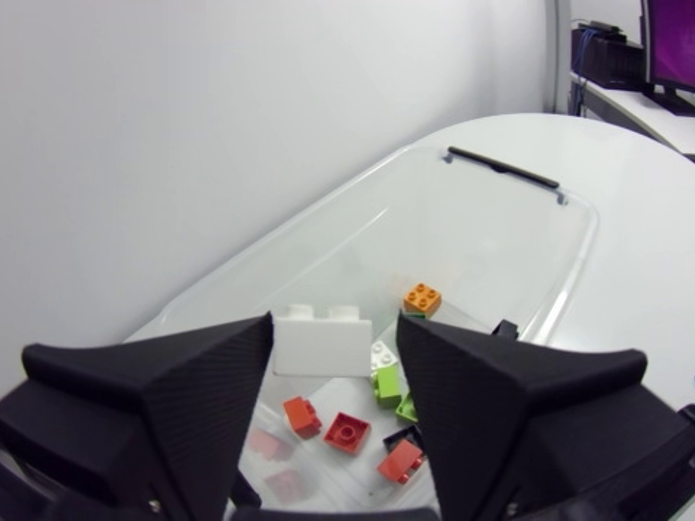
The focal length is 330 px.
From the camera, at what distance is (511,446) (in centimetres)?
4.6

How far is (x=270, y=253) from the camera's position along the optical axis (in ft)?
0.76

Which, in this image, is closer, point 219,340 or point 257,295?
point 219,340

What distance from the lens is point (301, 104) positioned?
0.47 metres

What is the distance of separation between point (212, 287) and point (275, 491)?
207 mm

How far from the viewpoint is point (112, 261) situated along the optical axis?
14.52 inches

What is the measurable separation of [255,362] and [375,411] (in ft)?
0.81

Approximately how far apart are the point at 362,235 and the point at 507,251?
136 mm

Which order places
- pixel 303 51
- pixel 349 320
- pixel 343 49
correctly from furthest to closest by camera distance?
1. pixel 343 49
2. pixel 303 51
3. pixel 349 320

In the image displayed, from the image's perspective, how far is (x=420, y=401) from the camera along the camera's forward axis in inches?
3.47

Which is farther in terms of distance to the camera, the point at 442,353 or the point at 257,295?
the point at 257,295

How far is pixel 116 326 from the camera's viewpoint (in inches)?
15.98

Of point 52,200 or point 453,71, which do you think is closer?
point 52,200

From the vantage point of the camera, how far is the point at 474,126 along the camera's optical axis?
2.272 feet

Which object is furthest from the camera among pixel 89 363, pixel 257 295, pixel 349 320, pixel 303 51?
pixel 303 51

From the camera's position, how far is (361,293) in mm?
313

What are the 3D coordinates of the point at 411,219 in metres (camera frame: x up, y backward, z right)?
(0.041, -0.322, 0.065)

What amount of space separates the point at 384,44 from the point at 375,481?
667 mm

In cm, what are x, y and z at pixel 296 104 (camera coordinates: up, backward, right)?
(24.3, -46.9, -8.0)

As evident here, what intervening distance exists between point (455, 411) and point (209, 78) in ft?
1.48

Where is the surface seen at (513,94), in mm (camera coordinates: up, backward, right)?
(575, -953, 600)

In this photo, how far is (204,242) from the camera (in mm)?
464

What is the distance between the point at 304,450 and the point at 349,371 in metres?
0.23
